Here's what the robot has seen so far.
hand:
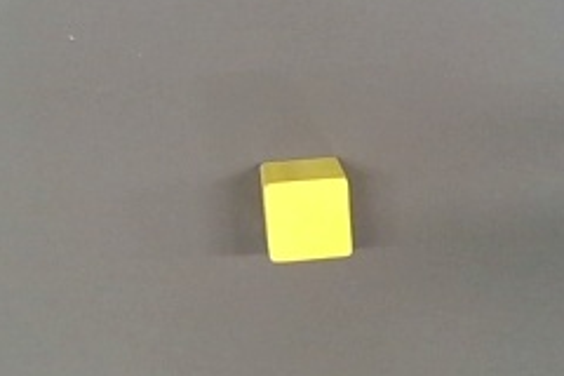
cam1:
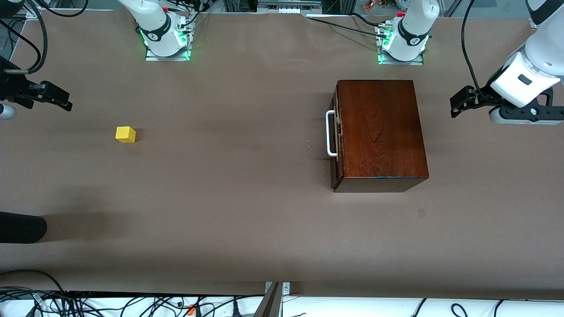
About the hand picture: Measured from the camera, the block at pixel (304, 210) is 536 millimeters away.
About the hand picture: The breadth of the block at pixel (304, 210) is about 51 millimeters.
